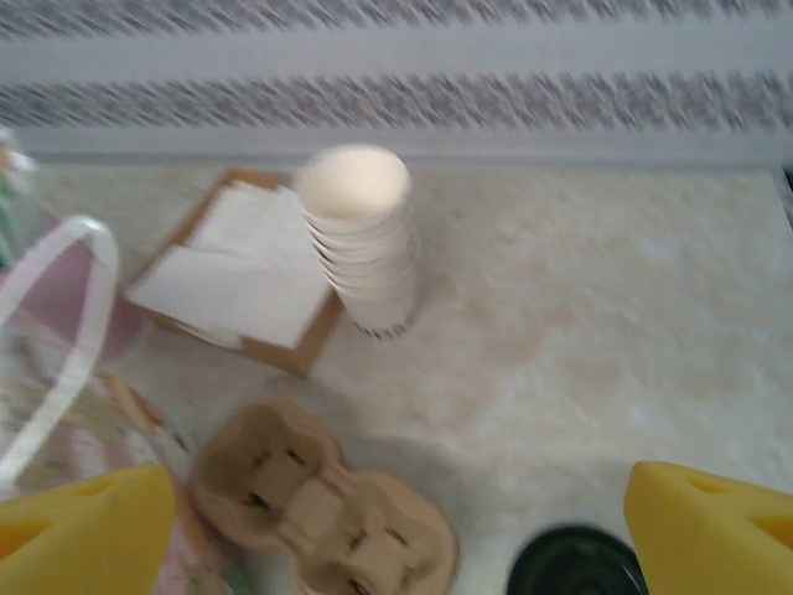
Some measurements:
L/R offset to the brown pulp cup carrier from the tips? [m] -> Left by 0.102 m.
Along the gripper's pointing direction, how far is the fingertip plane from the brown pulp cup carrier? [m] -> About 0.231 m.
